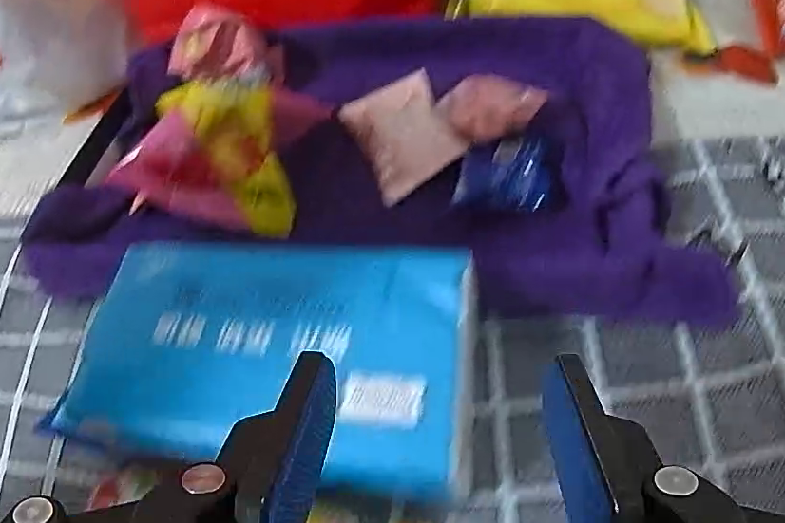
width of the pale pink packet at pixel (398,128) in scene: 1.8 inches
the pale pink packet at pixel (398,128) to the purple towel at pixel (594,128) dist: 4.3 inches
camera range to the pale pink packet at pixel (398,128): 12.7 inches
